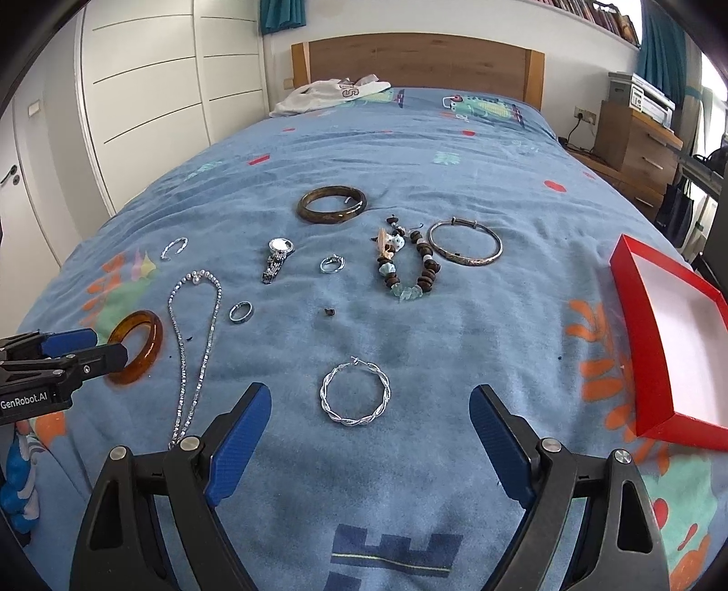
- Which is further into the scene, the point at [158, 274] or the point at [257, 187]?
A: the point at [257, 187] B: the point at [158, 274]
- A: the point at [257, 187]
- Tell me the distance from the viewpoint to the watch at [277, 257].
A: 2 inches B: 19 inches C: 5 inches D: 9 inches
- D: 9 inches
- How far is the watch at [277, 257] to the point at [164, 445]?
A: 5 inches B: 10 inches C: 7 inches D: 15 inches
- C: 7 inches
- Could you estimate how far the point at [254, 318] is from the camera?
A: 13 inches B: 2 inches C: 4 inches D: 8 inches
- D: 8 inches
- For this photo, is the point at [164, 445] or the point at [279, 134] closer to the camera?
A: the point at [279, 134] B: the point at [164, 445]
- B: the point at [164, 445]
